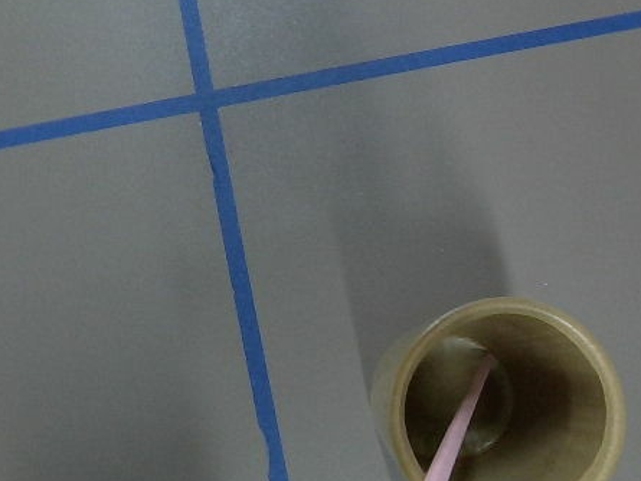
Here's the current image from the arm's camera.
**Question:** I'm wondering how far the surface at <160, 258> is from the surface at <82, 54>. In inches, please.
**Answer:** Approximately 5 inches.

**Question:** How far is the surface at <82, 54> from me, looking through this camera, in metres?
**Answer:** Roughly 0.38 metres.

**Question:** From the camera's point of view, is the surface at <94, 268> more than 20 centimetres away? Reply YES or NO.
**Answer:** YES

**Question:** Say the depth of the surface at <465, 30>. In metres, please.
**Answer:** Looks like 0.38 metres.

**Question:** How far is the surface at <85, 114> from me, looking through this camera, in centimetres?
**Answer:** It's 38 centimetres away.

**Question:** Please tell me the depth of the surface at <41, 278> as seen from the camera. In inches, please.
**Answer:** Close to 14 inches.

